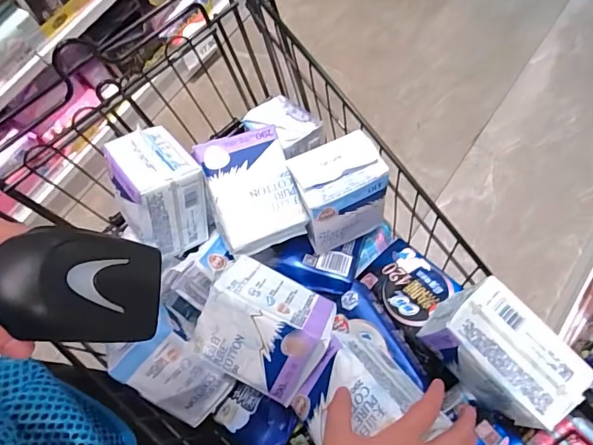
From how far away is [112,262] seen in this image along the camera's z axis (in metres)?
0.282

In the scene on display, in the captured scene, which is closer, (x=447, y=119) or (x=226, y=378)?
(x=226, y=378)

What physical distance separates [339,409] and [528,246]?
110.2 cm

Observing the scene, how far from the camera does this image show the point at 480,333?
0.402 metres

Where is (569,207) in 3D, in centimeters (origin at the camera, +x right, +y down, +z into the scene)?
(80.0, -4.5, 125.5)

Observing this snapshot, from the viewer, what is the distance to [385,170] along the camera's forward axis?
0.465 metres

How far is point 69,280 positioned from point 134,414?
0.224m

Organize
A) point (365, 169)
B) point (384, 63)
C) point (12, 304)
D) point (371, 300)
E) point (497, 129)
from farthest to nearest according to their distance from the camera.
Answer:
point (384, 63) > point (497, 129) > point (371, 300) > point (365, 169) > point (12, 304)

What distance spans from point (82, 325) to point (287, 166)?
0.916 ft

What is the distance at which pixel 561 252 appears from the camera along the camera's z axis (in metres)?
1.223

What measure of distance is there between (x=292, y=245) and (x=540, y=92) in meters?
1.279

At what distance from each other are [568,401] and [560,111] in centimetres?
130.3

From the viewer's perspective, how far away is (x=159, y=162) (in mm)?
483

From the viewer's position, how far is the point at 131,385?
448 millimetres

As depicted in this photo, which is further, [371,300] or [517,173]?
[517,173]

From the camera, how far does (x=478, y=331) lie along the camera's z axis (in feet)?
1.320

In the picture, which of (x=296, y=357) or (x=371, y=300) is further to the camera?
(x=371, y=300)

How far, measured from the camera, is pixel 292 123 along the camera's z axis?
0.601 metres

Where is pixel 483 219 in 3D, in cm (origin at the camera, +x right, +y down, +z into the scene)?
(56.4, -1.1, 130.4)

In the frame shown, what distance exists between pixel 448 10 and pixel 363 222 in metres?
1.316

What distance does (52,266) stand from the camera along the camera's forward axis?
0.257m

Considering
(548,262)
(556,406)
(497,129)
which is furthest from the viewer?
(497,129)

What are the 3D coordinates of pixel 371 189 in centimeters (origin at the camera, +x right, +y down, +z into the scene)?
(8.2, -3.6, 47.4)
